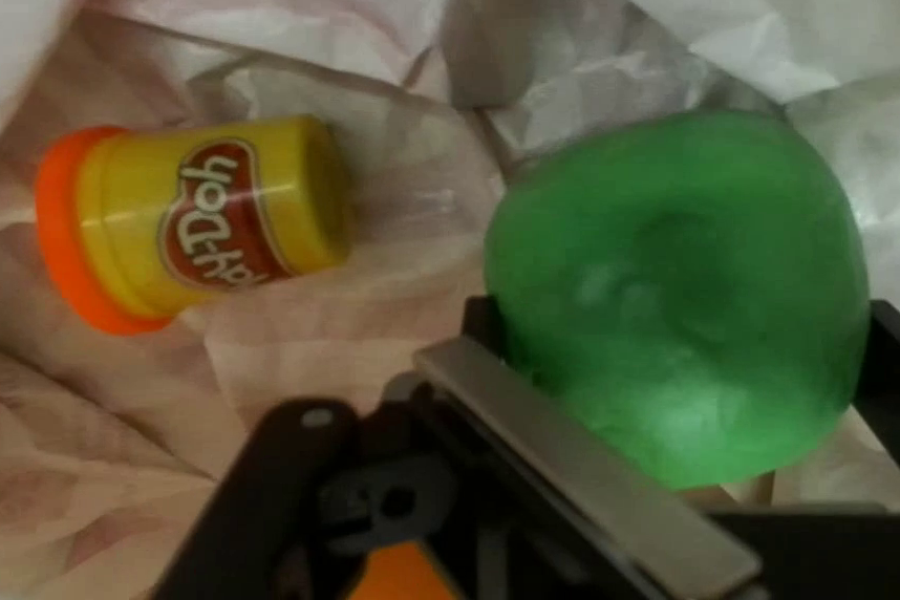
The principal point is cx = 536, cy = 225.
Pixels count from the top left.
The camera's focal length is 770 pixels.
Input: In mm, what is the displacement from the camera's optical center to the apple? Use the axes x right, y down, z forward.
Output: 24, 7, 132
